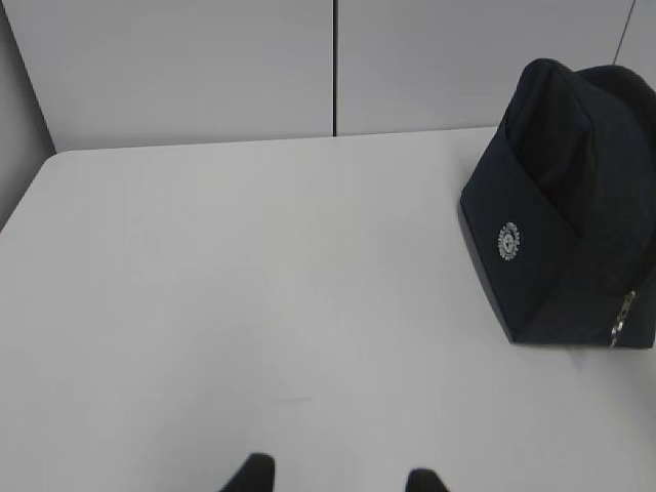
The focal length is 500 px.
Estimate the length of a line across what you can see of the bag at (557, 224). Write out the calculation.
Actual size ~ 23.3 cm
Endpoints: (557, 62), (557, 345)
Size in the image = 345 - 62 = 283 px
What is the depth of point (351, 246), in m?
0.536
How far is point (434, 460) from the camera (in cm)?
36.0
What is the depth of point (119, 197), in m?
0.602
